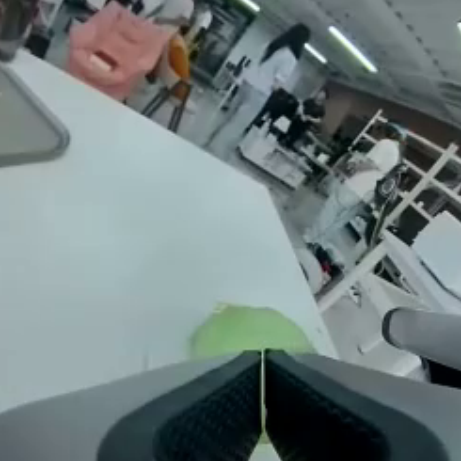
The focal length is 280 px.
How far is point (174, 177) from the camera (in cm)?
41.2
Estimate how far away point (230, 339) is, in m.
0.169
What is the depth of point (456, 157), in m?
3.360
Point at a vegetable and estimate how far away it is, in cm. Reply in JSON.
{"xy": [249, 328], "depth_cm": 17.7}
